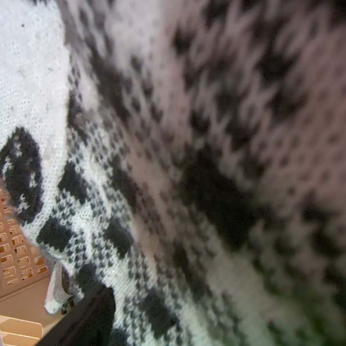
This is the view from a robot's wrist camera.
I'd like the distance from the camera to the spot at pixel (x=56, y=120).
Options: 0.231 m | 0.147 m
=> 0.147 m
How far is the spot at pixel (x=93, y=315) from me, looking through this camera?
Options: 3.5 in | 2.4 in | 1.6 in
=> 3.5 in
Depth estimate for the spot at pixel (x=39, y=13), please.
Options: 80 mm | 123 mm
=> 123 mm
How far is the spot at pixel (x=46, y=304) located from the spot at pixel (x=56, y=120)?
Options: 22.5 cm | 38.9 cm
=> 38.9 cm
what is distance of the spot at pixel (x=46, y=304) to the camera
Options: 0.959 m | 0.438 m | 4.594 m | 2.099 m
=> 0.438 m
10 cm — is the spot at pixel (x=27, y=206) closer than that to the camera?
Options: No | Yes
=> No
